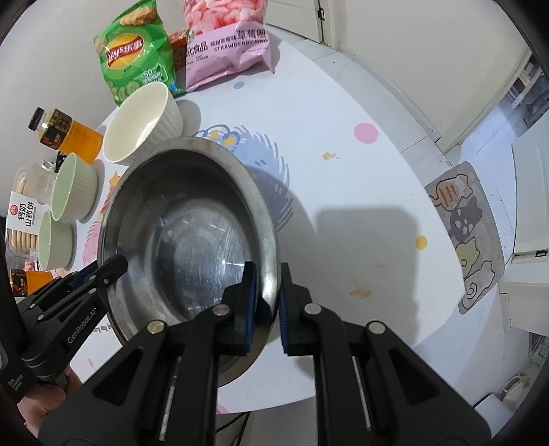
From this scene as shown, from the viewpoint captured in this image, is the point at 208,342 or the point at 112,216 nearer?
the point at 208,342

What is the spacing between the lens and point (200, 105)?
0.793ft

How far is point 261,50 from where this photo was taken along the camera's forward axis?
0.194 meters

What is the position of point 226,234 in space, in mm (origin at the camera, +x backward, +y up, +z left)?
(-168, -16, 32)

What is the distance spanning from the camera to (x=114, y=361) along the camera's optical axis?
0.045m

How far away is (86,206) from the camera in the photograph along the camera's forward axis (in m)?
0.251

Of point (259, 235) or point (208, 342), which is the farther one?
point (259, 235)

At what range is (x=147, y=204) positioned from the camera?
0.580ft

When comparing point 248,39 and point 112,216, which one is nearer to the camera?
point 112,216

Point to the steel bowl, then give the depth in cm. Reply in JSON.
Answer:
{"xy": [192, 233], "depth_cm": 18.0}

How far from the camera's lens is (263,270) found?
0.103 metres

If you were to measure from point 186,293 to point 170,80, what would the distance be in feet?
0.883

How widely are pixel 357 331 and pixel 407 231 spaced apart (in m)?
0.130

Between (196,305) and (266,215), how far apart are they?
118mm

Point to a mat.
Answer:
(463, 226)

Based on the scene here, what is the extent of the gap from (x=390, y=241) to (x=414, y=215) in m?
0.035

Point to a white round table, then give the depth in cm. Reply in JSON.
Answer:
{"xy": [343, 178], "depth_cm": 18.1}

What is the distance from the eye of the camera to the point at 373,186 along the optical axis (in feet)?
0.567

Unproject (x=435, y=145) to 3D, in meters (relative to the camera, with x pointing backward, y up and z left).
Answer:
(-0.771, 0.355, -0.867)

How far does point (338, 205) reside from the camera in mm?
177
